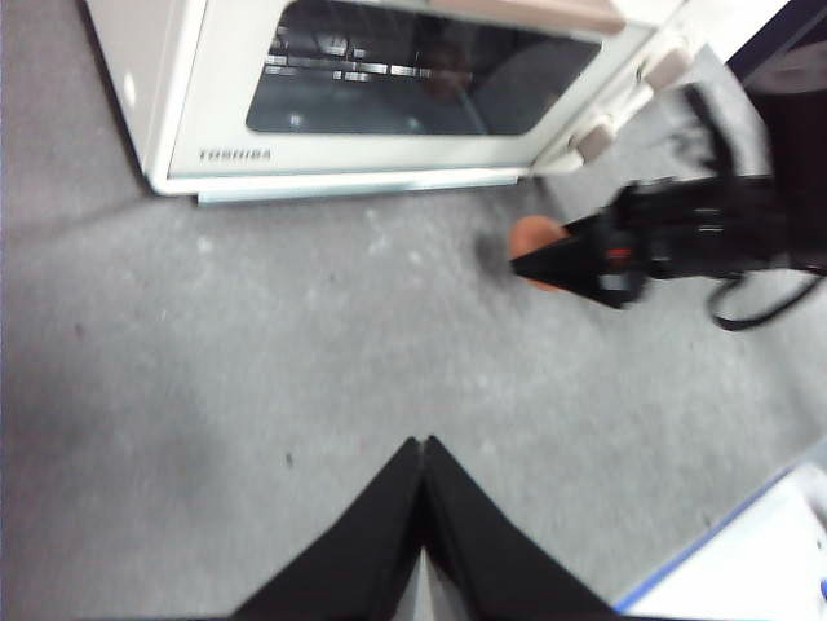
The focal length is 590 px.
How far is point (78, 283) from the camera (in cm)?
30.9
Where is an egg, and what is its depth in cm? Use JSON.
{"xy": [533, 238], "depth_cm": 45.0}
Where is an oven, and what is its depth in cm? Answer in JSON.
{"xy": [234, 130], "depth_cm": 31.0}
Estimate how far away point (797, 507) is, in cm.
50.6
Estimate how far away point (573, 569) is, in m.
0.370
